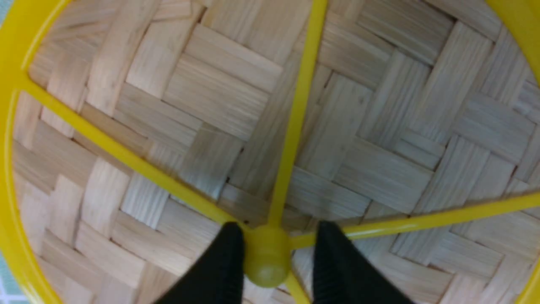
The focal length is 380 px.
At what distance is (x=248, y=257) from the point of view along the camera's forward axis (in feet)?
0.362

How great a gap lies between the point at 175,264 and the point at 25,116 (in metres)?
0.071

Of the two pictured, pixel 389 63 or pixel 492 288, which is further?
pixel 492 288

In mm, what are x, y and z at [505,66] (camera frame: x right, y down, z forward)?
(68, -26, 111)

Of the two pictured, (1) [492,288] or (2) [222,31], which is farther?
(1) [492,288]

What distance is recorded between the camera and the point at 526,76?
0.368 feet

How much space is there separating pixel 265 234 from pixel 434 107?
0.202ft

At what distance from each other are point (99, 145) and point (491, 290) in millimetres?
140

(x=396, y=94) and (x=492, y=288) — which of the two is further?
(x=492, y=288)

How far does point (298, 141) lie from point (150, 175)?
1.88 inches

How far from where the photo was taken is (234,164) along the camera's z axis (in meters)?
0.116

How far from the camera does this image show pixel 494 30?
109 mm

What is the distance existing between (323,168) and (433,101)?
0.037m

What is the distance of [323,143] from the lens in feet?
0.371

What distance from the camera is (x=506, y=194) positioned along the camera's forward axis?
0.122 meters

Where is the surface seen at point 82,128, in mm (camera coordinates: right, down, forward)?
(-60, -9, 123)

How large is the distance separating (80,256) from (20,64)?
6.9 cm

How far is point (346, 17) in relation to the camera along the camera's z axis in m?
0.105

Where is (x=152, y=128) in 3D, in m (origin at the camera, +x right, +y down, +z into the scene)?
(-0.037, -0.009, 0.118)

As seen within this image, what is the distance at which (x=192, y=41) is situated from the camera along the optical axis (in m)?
0.111

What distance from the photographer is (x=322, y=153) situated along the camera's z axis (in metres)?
0.114
